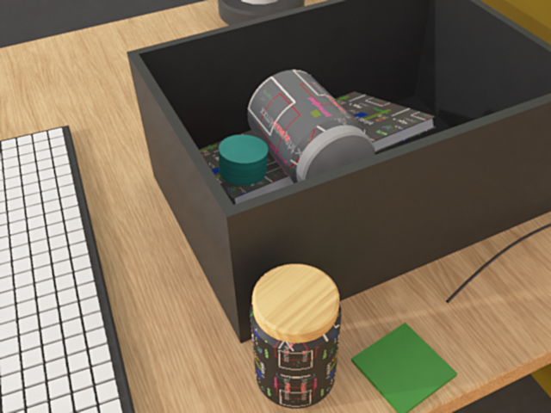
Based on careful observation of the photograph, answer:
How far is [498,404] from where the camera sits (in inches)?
53.85

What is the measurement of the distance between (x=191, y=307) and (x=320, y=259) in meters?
0.146

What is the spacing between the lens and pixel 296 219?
0.487 meters

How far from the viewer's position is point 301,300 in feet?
1.508

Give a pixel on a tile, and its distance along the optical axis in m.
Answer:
(404, 368), 0.541 m

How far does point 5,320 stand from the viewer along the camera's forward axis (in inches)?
22.52

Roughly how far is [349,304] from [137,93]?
307mm

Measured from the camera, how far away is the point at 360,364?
54.5 cm

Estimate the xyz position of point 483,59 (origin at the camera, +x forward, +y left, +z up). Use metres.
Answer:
(0.689, -0.234, 0.166)

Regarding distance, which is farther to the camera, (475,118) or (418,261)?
(475,118)

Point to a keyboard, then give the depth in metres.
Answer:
[53,286], 0.600 metres

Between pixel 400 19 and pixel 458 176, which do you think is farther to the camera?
pixel 400 19

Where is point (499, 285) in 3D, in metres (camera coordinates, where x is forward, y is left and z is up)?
(0.610, -0.224, -0.079)

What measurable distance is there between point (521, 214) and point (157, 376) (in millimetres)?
409

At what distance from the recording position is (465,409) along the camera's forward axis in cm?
136.2

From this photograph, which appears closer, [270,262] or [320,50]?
[270,262]

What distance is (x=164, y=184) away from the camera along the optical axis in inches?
26.75

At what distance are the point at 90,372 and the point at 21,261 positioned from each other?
16.0 cm

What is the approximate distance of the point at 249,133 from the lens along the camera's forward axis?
0.681m
